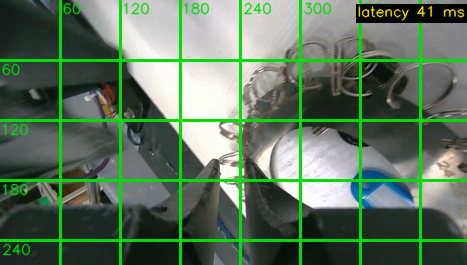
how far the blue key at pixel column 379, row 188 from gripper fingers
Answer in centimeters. roughly 8.5 centimetres
